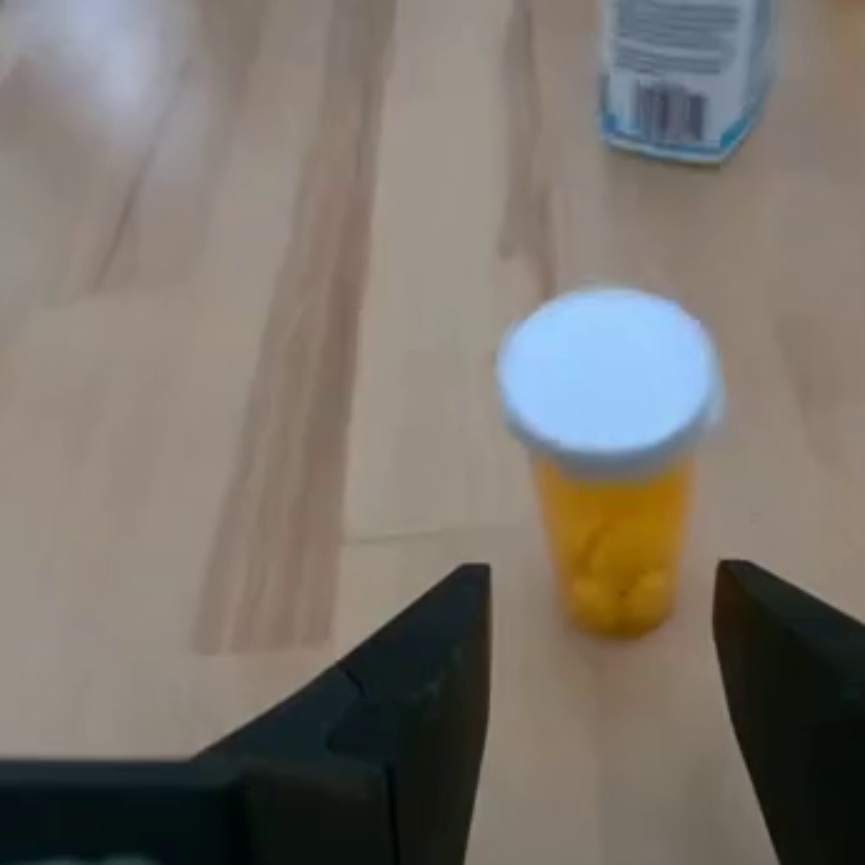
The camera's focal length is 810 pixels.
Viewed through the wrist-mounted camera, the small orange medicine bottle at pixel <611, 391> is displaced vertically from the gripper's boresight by 0.028 m up.
